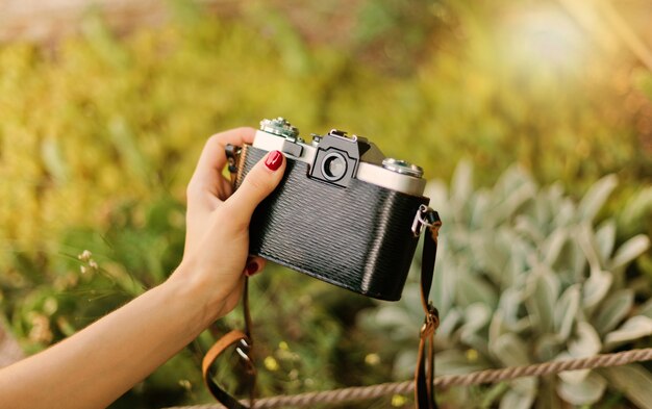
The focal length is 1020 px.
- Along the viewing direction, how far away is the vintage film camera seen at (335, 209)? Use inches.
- Approximately 26.5 inches.
